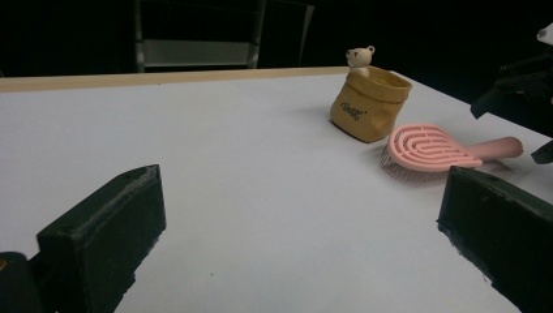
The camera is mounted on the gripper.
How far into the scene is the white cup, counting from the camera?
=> Not in frame.
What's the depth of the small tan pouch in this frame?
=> About 33.7 centimeters.
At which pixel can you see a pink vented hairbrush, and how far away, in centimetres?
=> (431, 149), 31.0 centimeters
